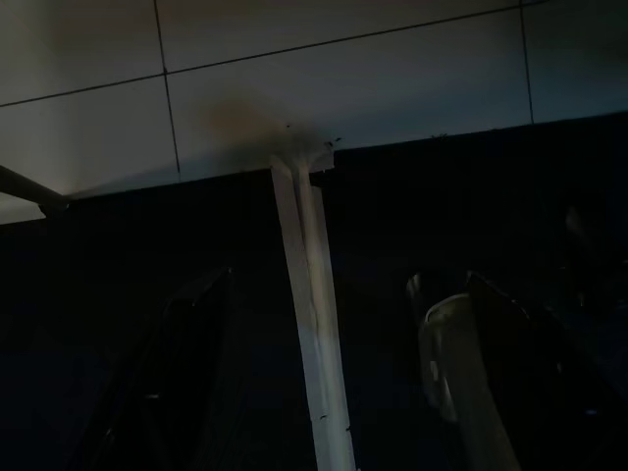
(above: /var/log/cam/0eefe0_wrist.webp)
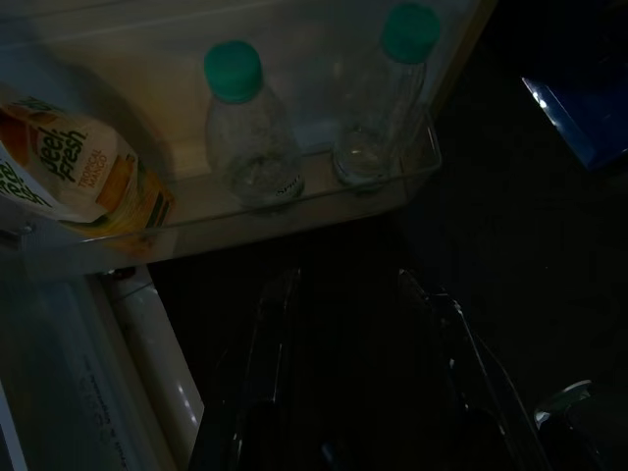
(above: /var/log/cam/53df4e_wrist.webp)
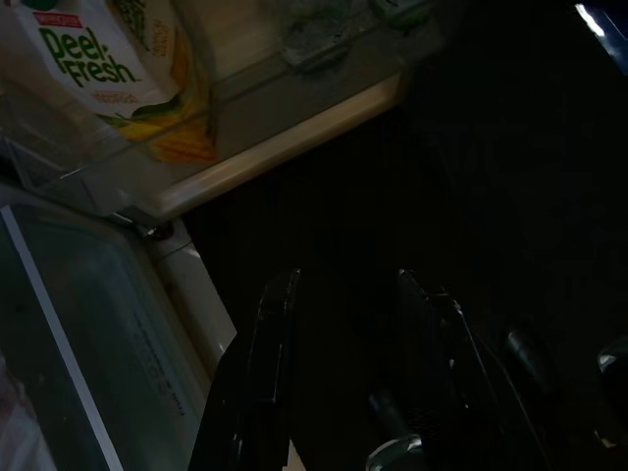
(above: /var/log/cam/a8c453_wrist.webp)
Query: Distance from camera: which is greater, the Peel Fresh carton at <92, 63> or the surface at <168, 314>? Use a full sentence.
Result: Between the Peel Fresh carton at <92, 63> and the surface at <168, 314>, the more distant from the lens is the surface at <168, 314>.
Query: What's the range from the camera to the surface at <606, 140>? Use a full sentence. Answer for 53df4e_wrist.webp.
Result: The scene depth at the surface at <606, 140> is 0.750 metres.
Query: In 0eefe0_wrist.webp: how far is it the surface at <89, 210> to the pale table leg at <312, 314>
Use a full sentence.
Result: The vector from the surface at <89, 210> to the pale table leg at <312, 314> has a length of 0.411 metres.
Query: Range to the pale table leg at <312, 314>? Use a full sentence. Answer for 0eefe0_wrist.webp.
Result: The estimated depth of the pale table leg at <312, 314> from the camera is 0.630 metres.
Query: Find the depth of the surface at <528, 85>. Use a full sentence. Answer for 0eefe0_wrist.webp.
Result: Relative to the camera, the surface at <528, 85> sits at a depth of 0.580 metres.
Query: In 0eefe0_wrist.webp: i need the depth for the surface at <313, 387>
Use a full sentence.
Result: Seen from the camera, the surface at <313, 387> lies at a depth of 0.638 metres.
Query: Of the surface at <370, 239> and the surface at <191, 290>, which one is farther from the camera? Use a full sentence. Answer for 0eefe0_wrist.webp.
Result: Between the surface at <191, 290> and the surface at <370, 239>, the greater distance from the camera belongs to the surface at <370, 239>.
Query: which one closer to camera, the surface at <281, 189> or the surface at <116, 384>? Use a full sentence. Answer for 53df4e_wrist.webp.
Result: Between the surface at <116, 384> and the surface at <281, 189>, the nearer to the camera turns out to be the surface at <281, 189>.
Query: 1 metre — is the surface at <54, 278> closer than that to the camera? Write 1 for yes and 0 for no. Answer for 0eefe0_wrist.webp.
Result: 1
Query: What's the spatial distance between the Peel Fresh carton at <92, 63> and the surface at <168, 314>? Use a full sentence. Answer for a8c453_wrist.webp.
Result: The real-world distance between the Peel Fresh carton at <92, 63> and the surface at <168, 314> is approximately 0.442 metres.
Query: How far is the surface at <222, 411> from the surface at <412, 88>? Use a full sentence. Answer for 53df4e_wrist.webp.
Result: A straight line from the surface at <222, 411> to the surface at <412, 88> would be 0.242 metres long.
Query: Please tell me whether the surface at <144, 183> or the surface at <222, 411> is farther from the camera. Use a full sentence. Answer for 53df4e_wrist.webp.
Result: Of the pair the surface at <144, 183> and the surface at <222, 411>, the one farther out is the surface at <144, 183>.
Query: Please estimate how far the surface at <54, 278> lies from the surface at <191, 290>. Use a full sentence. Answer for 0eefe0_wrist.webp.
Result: The Euclidean distance from the surface at <54, 278> to the surface at <191, 290> measures 0.725 metres.
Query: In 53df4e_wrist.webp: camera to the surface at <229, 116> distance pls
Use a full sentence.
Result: Relative to the camera, the surface at <229, 116> sits at a depth of 0.239 metres.
